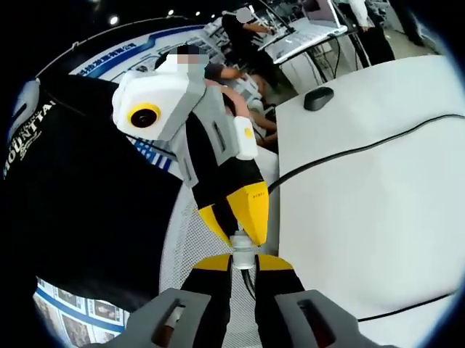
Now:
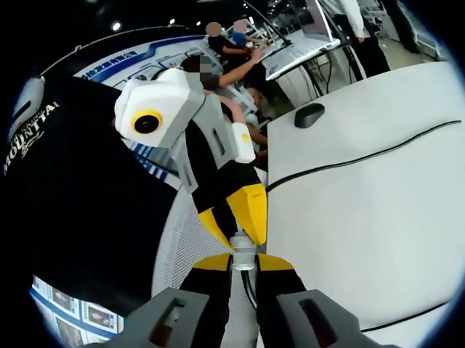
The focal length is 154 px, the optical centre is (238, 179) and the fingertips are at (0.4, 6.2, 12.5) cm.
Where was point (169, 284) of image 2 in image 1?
[178, 276]
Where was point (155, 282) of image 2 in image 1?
[163, 274]
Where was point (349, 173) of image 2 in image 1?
[358, 161]
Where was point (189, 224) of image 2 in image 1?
[197, 214]
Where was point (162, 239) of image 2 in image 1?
[169, 230]
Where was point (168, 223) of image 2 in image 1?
[175, 213]
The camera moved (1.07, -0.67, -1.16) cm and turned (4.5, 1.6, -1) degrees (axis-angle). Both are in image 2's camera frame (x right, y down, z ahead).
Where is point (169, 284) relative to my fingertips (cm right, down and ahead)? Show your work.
Same point in image 1: (178, 276)
Lens distortion: too large to triangulate
Depth ≈ 18.9 cm
Right of the camera ≈ -11.2 cm
Down from the camera ≈ 17.1 cm
Offset = (right, down, depth) - fingertips = (-11.2, 17.1, 18.9) - (0.4, 6.2, 12.5) = (-11.6, 10.9, 6.4) cm
Between the fingers? no
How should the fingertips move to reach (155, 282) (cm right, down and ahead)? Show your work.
Same point in image 1: (163, 274)
Lens distortion: too large to triangulate
Depth ≈ 18.2 cm
Right of the camera ≈ -13.5 cm
Down from the camera ≈ 16.7 cm
Offset = (right, down, depth) - fingertips = (-13.5, 16.7, 18.2) - (0.4, 6.2, 12.5) = (-13.9, 10.5, 5.7) cm
Between the fingers? no
